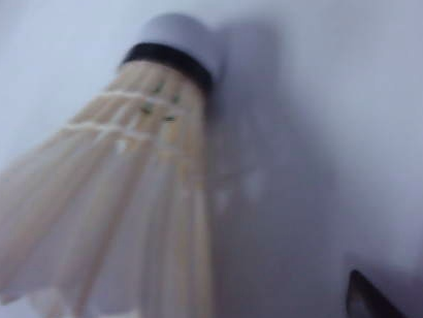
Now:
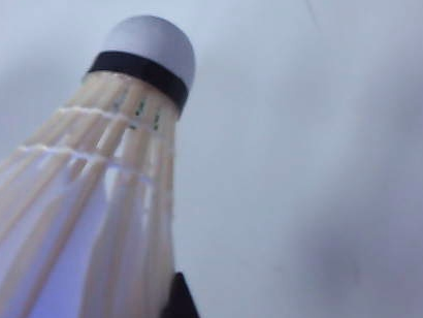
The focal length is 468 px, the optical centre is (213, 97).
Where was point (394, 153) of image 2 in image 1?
[382, 23]
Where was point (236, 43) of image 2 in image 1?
out of view
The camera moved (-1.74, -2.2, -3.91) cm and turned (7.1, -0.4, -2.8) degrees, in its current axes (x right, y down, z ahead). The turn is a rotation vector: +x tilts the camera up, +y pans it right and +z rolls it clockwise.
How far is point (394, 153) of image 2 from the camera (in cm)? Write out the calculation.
In image 1: (382, 23)
Lens distortion: small
Without the rotation = (382, 23) rotated by (-7.1, 0.4, 2.8) degrees = (386, 90)
Shift in y = 90 - 153 = -63 px
Pixels from centre = 90 - 97 = -7 px
Depth = (focal length × move down - pixels from centre × move ahead) / shift = (468 × (-2.2) - (-7) × (-3.91)) / (-63) = (-1029.6 - 27.37) / (-63) = -1056.97 / (-63) = 16.8 cm
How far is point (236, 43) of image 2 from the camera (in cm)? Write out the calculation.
In image 1: out of view, so can't triangulate
Estimated depth ≈ 22.4 cm
